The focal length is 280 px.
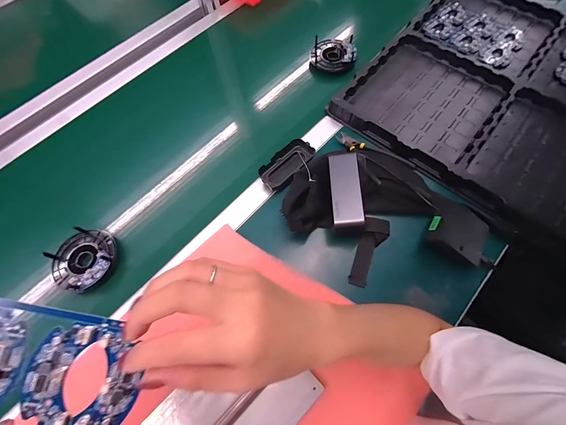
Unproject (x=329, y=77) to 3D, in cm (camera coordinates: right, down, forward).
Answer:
(10.6, -31.1, 63.7)

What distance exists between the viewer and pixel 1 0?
780mm

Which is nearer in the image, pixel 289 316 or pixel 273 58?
pixel 289 316

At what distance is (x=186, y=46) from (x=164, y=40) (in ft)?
0.19

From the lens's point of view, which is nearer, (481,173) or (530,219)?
(530,219)

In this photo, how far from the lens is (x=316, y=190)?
0.43 meters

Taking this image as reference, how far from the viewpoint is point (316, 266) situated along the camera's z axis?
44.8cm

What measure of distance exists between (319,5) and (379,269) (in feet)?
3.19

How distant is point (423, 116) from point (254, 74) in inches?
27.36

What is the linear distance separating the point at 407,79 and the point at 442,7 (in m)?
0.25

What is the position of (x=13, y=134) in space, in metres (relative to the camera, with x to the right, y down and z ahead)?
(-0.577, -0.167, 0.593)

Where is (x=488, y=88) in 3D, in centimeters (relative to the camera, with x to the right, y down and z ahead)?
(42.3, -25.6, 57.0)

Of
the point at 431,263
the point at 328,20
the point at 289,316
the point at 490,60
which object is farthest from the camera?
the point at 328,20

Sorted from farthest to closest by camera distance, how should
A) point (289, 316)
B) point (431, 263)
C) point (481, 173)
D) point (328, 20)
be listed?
point (328, 20) → point (481, 173) → point (431, 263) → point (289, 316)

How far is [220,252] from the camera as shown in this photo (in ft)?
1.39

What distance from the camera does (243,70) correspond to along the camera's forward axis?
985mm

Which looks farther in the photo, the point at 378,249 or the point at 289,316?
the point at 378,249

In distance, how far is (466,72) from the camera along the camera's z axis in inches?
23.14

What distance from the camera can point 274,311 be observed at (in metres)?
0.18

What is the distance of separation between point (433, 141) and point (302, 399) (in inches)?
19.34

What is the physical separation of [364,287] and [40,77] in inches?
43.03

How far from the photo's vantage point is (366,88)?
57.4 centimetres

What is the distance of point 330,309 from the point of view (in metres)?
0.23
